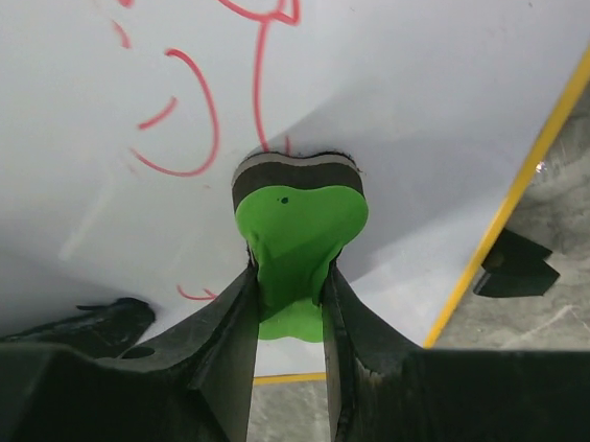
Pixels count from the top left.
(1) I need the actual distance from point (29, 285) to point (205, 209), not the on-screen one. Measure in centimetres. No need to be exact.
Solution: 7 centimetres
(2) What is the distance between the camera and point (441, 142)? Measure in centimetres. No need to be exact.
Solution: 12 centimetres
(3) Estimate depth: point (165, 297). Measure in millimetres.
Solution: 157 millimetres
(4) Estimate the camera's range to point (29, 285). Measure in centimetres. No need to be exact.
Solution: 15 centimetres
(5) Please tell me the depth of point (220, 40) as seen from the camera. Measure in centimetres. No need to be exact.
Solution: 10 centimetres
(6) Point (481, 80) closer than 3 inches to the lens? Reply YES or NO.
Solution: NO
